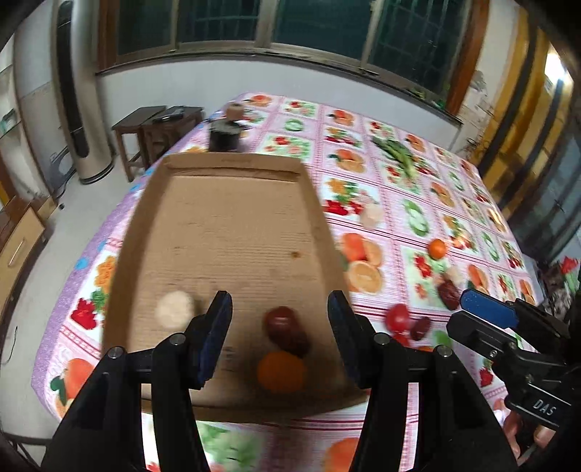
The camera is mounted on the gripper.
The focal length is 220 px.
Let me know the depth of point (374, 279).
Around 247 millimeters.
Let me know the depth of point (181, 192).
Around 280 millimeters.
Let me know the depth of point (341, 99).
Around 1137 millimeters.
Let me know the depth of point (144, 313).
Around 173 millimeters.
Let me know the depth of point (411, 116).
Around 1099 millimeters.
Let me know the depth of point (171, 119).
Around 1105 millimeters.
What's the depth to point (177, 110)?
Around 1177 millimeters.
